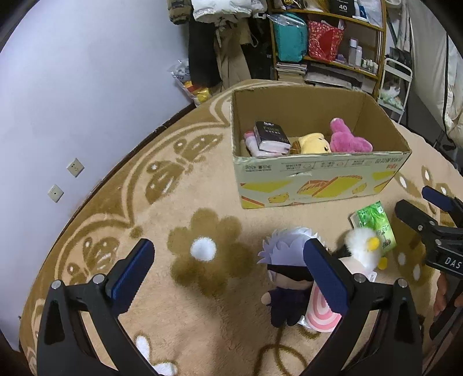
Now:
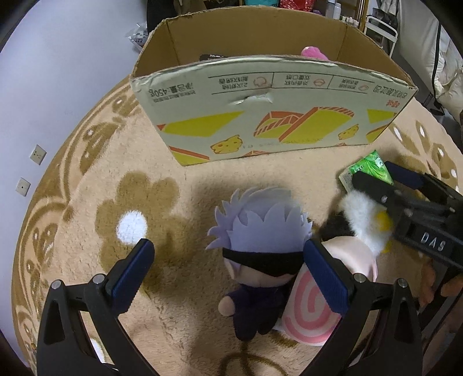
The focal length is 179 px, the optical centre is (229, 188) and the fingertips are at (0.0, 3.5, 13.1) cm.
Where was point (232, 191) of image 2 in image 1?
[275, 229]
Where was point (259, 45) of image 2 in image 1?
[299, 115]
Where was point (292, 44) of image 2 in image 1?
[323, 113]
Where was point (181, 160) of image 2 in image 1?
[245, 205]
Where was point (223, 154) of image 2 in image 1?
[274, 203]
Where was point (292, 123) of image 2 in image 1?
[321, 186]
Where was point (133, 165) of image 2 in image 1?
[204, 203]
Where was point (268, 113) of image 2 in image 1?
[308, 181]
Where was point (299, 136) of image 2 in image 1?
[325, 193]
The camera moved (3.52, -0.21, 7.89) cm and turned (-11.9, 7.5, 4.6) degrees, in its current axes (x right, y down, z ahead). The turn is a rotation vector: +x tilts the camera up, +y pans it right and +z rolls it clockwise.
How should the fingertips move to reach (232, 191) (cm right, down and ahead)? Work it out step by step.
Match in image 1: (275, 229)
Lens distortion: too large to triangulate
Depth by eye: about 16.5 cm
Right of the camera = (x - centre x) * depth / focal length = (232 - 229) * 16.5 / 179 = 0.3 cm
Down from the camera = (y - centre y) * depth / focal length = (191 - 188) * 16.5 / 179 = 0.3 cm
From the fingertips = (right, down, depth) - fingertips = (0.3, 0.3, 16.5) - (0.0, 3.5, 13.1) = (0.3, -3.2, 3.4) cm
Would the fingertips close on that exact spot? no
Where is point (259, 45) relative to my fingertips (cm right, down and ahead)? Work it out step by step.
Match in image 1: (299, 115)
Lens distortion: too large to triangulate
Depth by eye: about 17.4 cm
Right of the camera: about 3.9 cm
Down from the camera: about -18.6 cm
From the fingertips = (right, down, depth) - fingertips = (3.9, -18.6, 17.4) - (0.0, 3.5, 13.1) = (3.9, -22.1, 4.3) cm
Would the fingertips close on that exact spot? no
